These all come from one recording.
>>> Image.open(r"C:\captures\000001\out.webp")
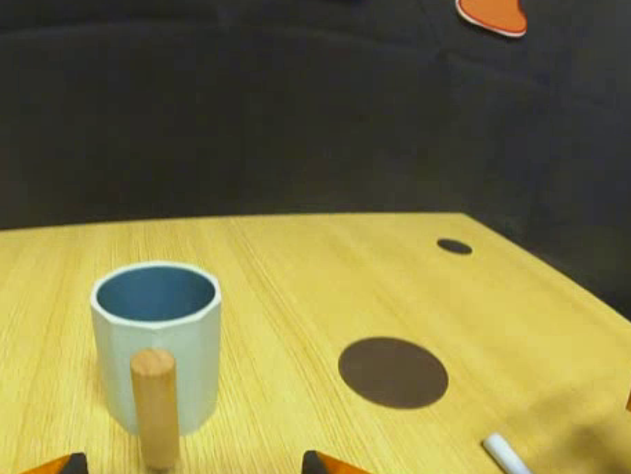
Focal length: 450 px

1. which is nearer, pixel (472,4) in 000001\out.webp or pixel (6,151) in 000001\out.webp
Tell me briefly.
Pixel (6,151) in 000001\out.webp, by the look of it.
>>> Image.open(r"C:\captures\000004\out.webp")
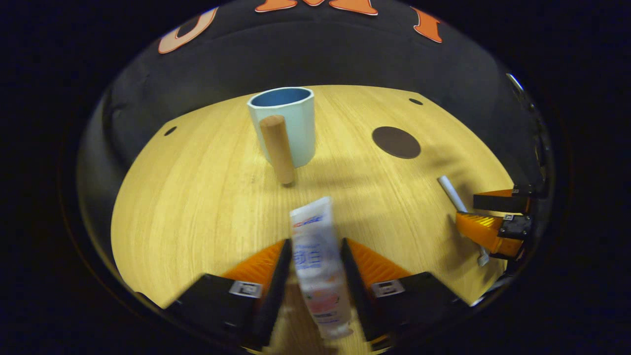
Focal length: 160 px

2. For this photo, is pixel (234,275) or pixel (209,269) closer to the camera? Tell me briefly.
That would be pixel (234,275).
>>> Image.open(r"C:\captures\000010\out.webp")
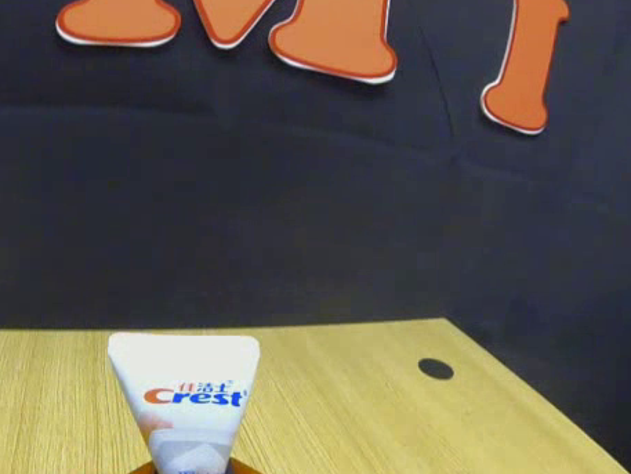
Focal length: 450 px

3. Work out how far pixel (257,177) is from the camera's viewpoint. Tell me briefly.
About 19.9 inches from the camera.
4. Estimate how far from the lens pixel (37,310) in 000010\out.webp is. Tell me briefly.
18.4 inches, roughly.
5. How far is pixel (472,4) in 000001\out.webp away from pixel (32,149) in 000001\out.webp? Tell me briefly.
It's about 26.1 inches.
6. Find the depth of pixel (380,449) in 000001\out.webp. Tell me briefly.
9.2 inches from the camera.
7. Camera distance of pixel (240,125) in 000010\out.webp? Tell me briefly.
Close to 18.5 inches.
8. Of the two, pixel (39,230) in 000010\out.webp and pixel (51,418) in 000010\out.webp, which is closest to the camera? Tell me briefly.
That's pixel (51,418) in 000010\out.webp.
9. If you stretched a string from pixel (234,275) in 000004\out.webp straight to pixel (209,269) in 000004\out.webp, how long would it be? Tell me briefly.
Straight line: 5.0 inches.
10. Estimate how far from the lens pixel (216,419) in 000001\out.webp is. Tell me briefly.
Around 9.4 inches.
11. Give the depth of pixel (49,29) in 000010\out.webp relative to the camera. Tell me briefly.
13.5 inches, roughly.
